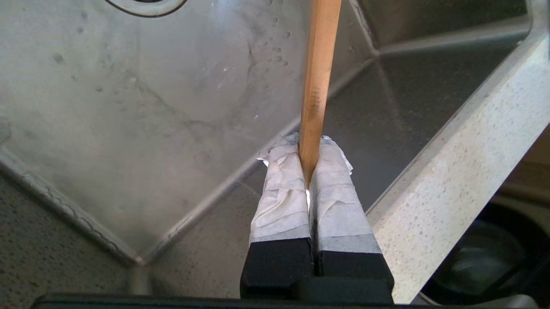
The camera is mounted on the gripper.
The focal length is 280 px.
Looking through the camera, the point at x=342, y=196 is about 95 mm away.
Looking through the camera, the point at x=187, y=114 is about 350 mm away.
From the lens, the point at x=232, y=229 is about 317 mm away.
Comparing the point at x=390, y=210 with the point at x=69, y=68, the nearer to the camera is the point at x=390, y=210.
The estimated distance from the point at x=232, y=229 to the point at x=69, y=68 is 245 mm.
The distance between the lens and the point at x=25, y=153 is 278 mm.
